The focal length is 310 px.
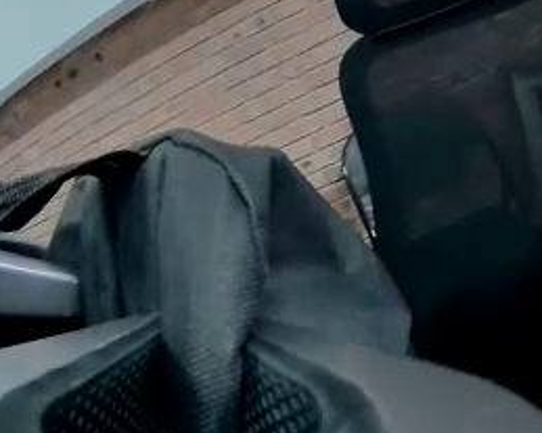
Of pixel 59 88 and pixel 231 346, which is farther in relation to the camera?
pixel 59 88

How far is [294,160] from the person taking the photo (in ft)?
3.234

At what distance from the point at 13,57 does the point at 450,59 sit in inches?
44.59

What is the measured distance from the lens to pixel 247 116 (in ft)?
3.039

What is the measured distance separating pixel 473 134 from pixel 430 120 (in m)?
0.062

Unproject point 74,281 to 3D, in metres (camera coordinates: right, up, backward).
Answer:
(-0.105, -0.040, -0.154)

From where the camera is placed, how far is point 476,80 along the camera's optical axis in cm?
31.0

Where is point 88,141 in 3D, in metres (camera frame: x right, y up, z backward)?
(-0.615, 0.242, -0.937)

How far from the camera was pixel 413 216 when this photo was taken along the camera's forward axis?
1.493 feet

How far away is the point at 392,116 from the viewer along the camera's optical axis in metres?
0.432

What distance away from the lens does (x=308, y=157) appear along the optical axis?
98.2cm

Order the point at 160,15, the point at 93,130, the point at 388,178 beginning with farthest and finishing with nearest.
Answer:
1. the point at 93,130
2. the point at 160,15
3. the point at 388,178

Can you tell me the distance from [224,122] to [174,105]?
0.553 ft

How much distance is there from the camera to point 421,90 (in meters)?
0.378

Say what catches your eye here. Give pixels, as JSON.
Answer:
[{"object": "bag", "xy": [199, 277]}]

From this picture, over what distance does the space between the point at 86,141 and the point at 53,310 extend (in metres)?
0.981

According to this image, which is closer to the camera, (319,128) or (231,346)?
(231,346)

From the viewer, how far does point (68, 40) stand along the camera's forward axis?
70.5cm
